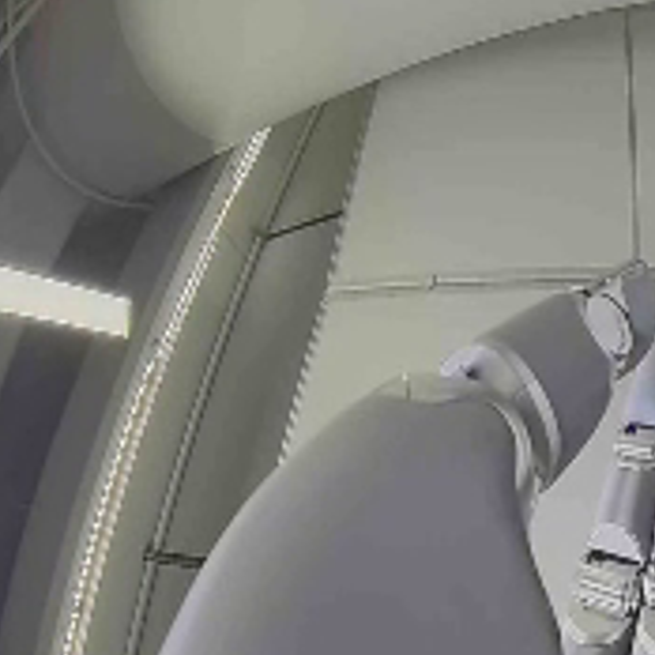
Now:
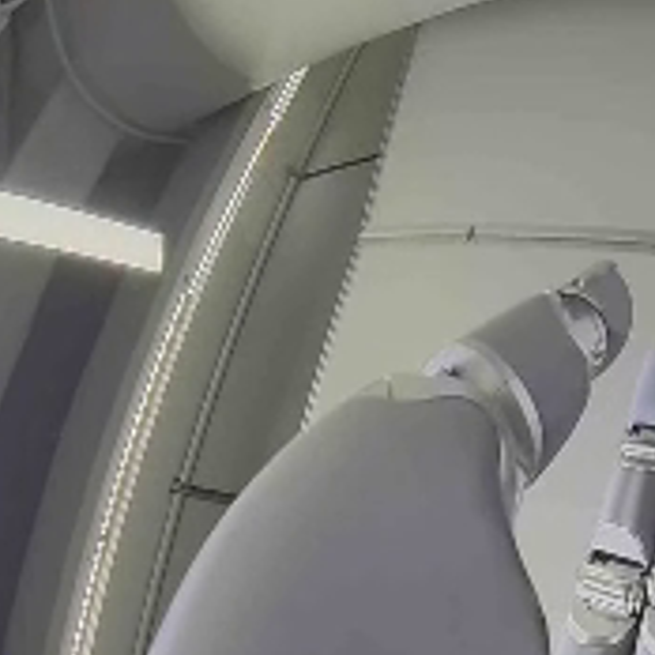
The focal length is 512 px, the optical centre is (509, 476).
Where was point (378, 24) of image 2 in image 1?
[336, 82]
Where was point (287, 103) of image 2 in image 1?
[250, 166]
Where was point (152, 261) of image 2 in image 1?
[118, 326]
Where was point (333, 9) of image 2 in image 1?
[292, 69]
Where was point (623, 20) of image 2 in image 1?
[574, 65]
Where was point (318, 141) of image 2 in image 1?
[281, 201]
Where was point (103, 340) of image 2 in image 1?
[73, 406]
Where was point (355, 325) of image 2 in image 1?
[323, 380]
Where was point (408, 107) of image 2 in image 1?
[368, 162]
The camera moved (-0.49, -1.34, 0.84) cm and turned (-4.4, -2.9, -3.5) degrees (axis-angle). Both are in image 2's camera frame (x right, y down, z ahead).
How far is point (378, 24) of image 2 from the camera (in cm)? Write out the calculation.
In image 1: (336, 82)
Lens distortion: too large to triangulate
Depth by eye: about 127.7 cm
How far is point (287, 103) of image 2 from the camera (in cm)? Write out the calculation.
In image 1: (250, 166)
Lens distortion: too large to triangulate
Depth by eye: about 184.6 cm
